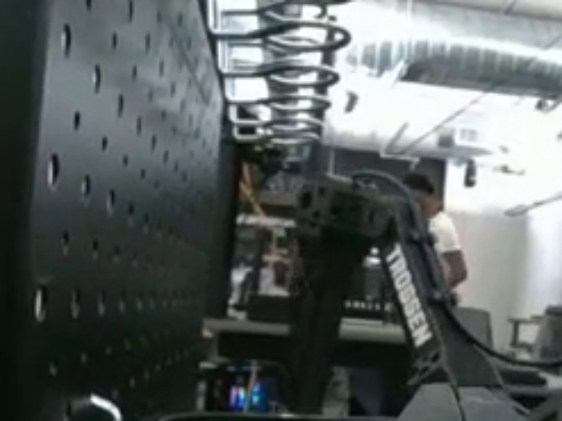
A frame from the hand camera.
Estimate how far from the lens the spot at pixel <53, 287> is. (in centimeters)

15.6 cm

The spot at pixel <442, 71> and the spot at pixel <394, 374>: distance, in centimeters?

351.9 cm

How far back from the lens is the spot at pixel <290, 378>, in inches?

28.8 in

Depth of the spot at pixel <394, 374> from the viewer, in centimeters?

138.9 cm

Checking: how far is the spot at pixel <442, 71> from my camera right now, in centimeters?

461.0 cm

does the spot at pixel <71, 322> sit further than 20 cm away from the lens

Nope

